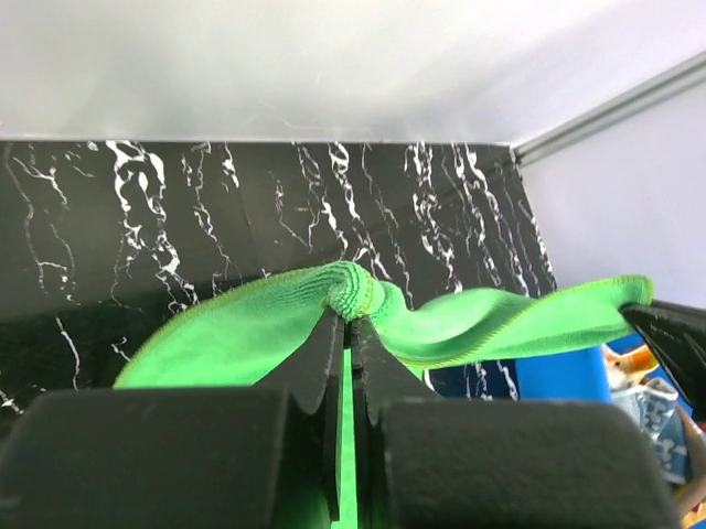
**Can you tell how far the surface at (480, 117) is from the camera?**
21.9 inches

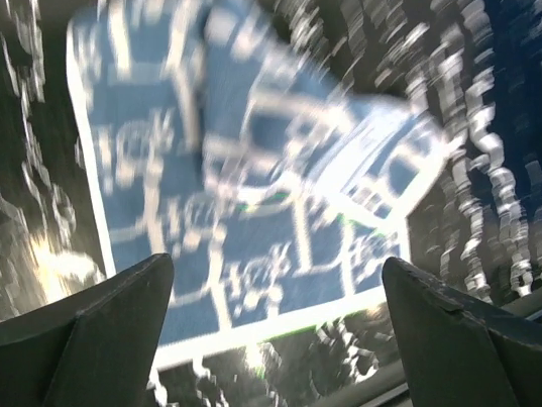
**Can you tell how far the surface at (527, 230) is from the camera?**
16.2 inches

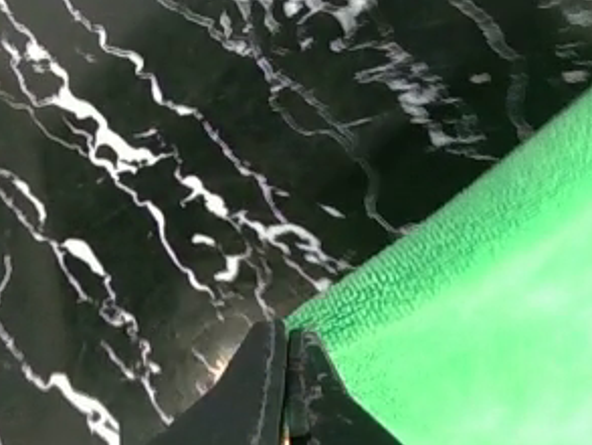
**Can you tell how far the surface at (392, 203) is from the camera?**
16.3 inches

